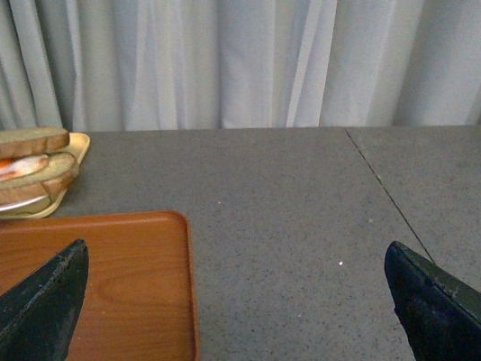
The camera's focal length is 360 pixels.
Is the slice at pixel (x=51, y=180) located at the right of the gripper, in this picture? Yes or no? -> No.
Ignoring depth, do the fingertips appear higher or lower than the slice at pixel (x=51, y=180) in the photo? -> Lower.
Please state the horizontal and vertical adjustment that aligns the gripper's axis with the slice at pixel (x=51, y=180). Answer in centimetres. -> left: 20.9 / down: 17.1
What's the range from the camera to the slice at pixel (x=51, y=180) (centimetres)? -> 45.9
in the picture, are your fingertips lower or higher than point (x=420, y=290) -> Higher.
